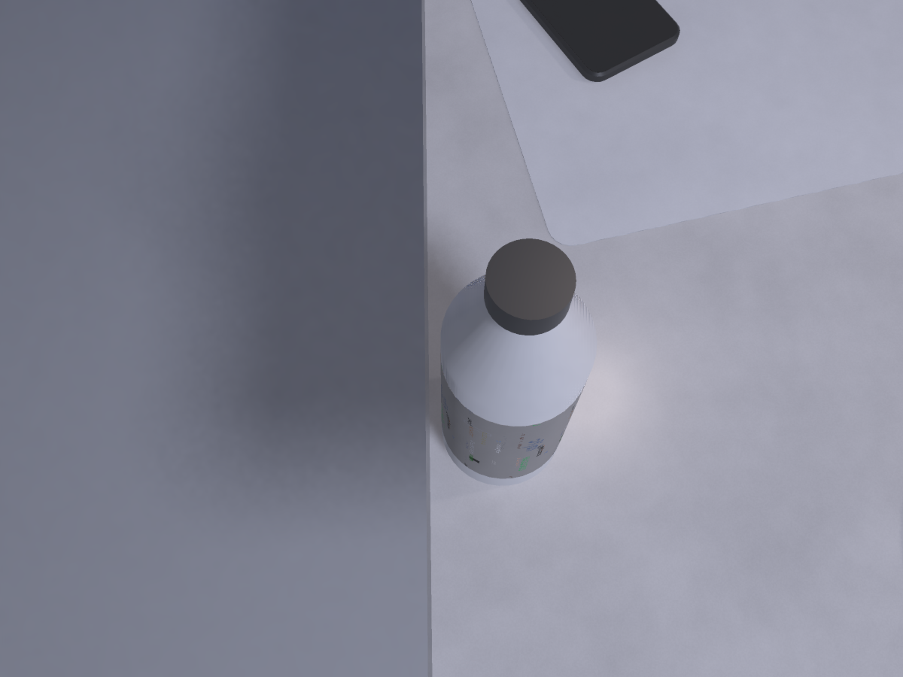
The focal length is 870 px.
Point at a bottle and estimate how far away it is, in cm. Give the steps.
Location: (514, 363)
Opposite edges: (441, 330), (582, 391)
Size in pixels = √((582 - 441)² + (391 - 330)²) = 154 px
Physical size ≈ 5.8 cm
Distance from the camera = focal length · physical size / size in pixels = 870 · 5.8 / 154 = 32.8 cm
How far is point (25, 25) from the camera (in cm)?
156.6
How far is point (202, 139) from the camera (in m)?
1.474
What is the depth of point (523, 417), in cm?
32.8
